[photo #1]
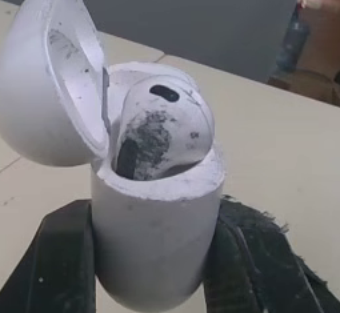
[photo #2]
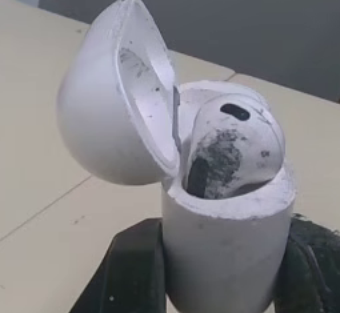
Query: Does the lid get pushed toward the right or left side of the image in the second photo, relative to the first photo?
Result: right
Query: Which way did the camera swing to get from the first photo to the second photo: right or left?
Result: left
